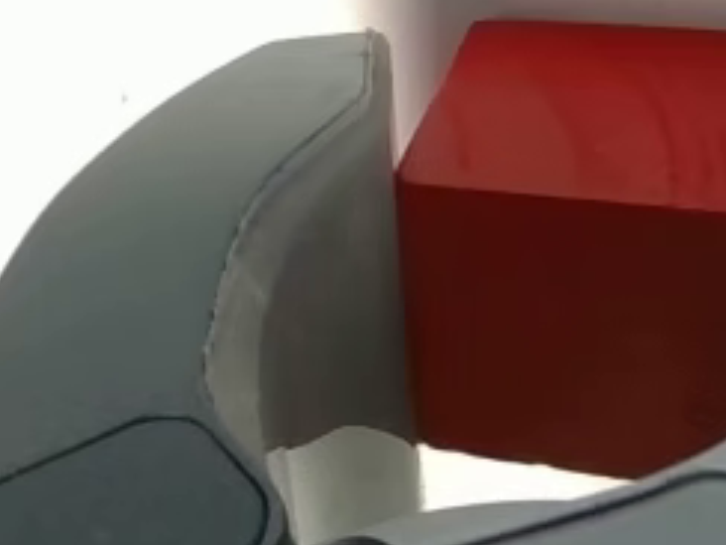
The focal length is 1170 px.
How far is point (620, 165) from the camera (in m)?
0.117
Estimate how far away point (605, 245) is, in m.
0.114
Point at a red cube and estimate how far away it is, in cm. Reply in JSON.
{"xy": [587, 174], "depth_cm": 11.6}
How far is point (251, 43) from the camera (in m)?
0.170
